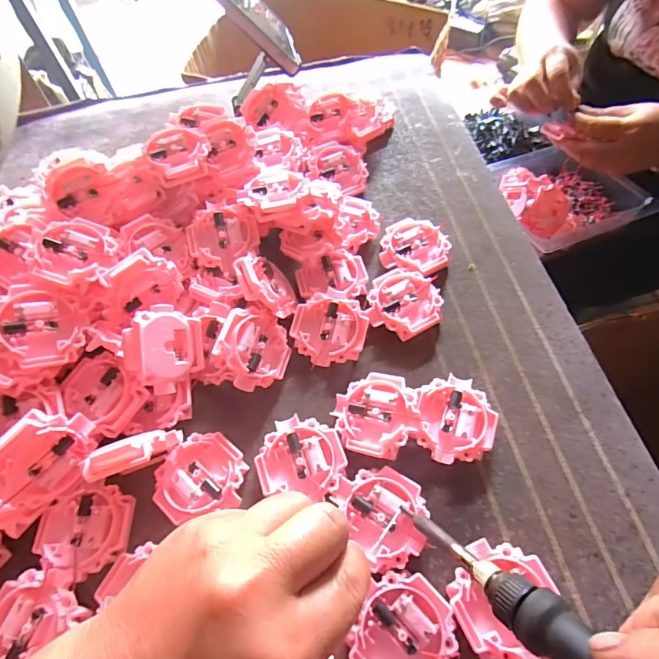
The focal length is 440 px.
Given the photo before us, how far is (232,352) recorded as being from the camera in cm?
27.4

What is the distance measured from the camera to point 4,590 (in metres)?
0.233

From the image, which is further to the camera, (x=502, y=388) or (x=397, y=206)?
(x=397, y=206)

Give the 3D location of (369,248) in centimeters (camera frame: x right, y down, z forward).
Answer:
(3.3, -6.7, 36.0)

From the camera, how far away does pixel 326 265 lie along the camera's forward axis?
33.8 cm

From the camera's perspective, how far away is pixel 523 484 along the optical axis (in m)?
0.262

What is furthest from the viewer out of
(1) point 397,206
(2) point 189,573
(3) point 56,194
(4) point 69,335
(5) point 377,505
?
(1) point 397,206

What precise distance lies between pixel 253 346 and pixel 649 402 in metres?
0.716

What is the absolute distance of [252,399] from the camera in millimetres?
295

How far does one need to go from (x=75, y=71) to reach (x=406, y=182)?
3.141 feet

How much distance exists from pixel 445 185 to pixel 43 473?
1.212 ft

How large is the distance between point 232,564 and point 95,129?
472 mm

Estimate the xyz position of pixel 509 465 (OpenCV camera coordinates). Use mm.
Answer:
(111, 83, 268)

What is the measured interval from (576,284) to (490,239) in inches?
20.72

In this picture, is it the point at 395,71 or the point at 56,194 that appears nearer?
the point at 56,194

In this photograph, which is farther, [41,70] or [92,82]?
[92,82]

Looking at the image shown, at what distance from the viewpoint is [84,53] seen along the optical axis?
0.983 m

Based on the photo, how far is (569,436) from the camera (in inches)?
10.86

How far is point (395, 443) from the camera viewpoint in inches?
10.21

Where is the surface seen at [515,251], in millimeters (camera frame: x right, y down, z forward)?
(149, -63, 350)

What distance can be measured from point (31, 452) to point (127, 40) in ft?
8.157

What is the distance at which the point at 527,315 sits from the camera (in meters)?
0.321

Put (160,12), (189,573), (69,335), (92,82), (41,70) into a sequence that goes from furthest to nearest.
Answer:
(160,12) → (92,82) → (41,70) → (69,335) → (189,573)
